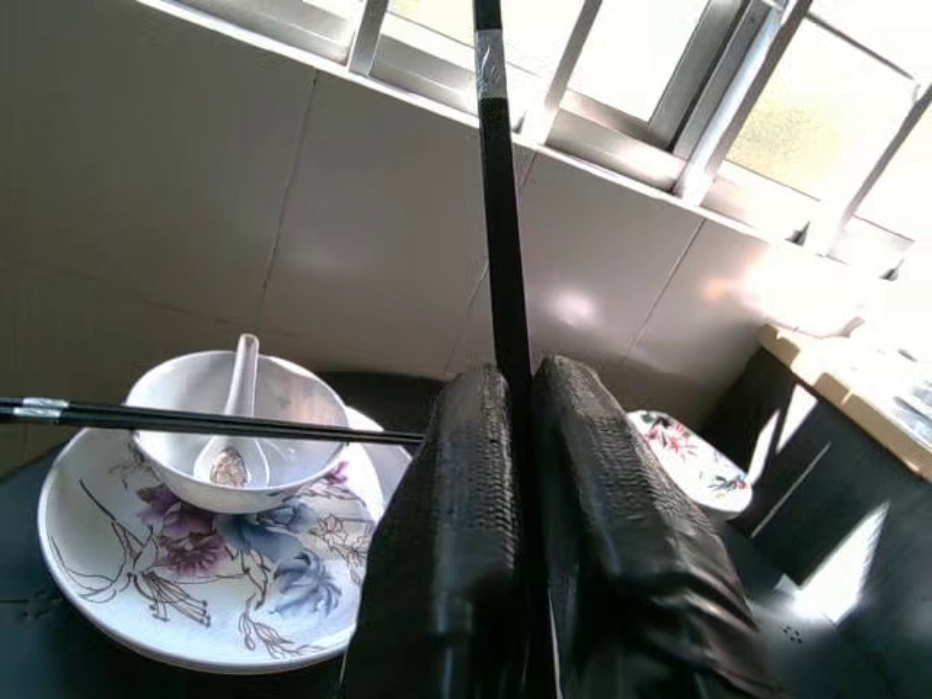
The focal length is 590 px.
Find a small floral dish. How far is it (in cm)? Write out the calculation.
Pixel: (699, 459)
Edge pixels: (637, 411), (743, 509)
Apparent span = sqrt((743 - 637)^2 + (509 - 411)^2) = 144 px
True span: about 13.1 cm
Depth = focal length * true span / apparent span = 590 * 13.1 / 144 = 53.7 cm
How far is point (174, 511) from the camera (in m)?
0.347
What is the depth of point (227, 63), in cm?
43.5
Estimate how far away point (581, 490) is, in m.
0.065
